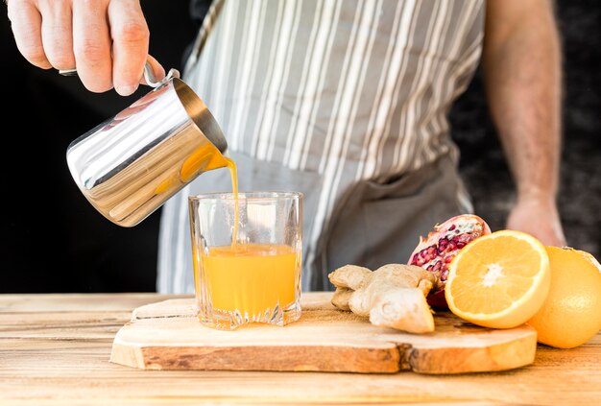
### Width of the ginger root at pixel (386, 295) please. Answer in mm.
About 44 millimeters

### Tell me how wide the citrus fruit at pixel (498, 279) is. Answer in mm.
About 77 millimeters

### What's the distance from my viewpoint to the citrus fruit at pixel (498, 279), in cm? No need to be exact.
About 75 centimeters

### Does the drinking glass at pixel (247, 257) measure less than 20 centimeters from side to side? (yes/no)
Yes

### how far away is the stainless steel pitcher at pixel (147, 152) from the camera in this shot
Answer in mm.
About 767 millimeters

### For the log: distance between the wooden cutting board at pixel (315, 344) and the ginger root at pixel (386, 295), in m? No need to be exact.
About 0.06 meters

